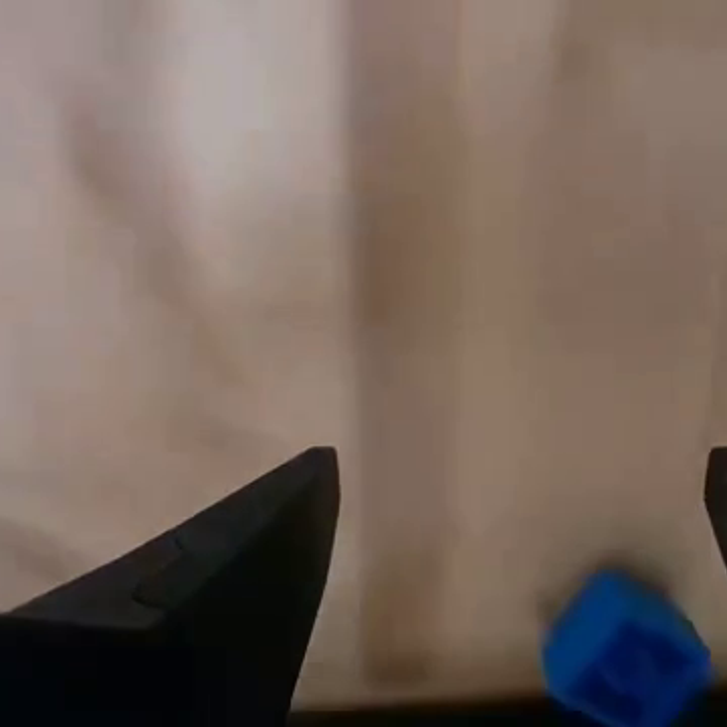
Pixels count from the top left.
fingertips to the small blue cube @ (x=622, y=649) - 3.5 inches.
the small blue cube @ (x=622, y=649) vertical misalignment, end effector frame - Down by 2.9 inches.
